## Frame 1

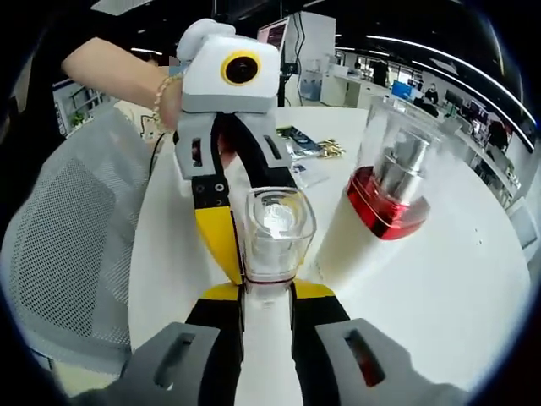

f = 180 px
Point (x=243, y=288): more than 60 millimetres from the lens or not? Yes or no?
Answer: Yes
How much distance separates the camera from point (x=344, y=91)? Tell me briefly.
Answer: Looks like 2892 millimetres.
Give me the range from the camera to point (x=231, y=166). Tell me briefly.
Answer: I'd estimate 313 millimetres.
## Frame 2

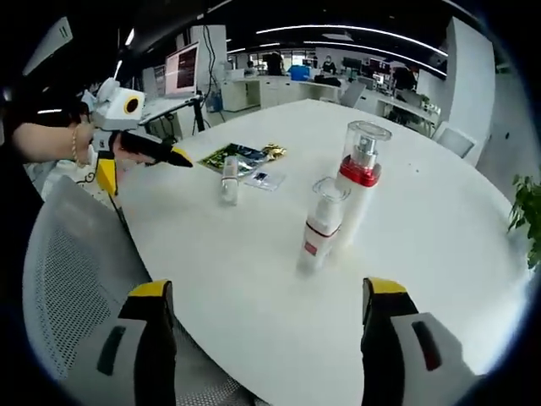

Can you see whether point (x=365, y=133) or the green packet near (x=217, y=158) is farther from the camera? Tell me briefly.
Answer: That would be the green packet near (x=217, y=158).
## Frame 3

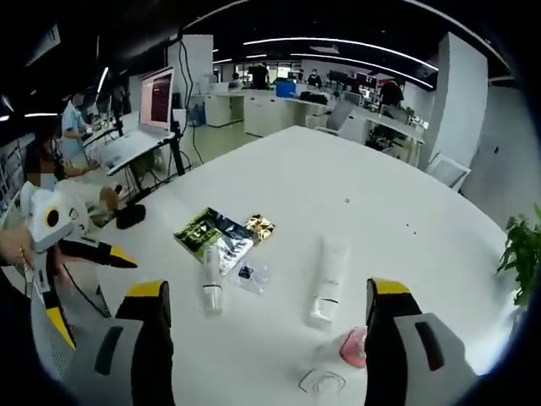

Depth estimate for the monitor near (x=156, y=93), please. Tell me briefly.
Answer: That's 472 millimetres.
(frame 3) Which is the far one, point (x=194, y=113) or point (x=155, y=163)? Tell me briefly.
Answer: Point (x=194, y=113) lies farther out.
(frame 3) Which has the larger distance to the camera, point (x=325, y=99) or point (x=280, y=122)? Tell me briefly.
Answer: It's point (x=280, y=122).
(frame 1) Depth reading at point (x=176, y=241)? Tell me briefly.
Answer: I'd say 200 millimetres.
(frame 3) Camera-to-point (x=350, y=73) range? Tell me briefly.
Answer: I'd estimate 3968 millimetres.
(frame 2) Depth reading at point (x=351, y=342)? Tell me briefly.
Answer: Its depth is about 138 millimetres.
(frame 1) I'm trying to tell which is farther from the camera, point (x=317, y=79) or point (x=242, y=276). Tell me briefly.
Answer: Point (x=317, y=79) is further away.
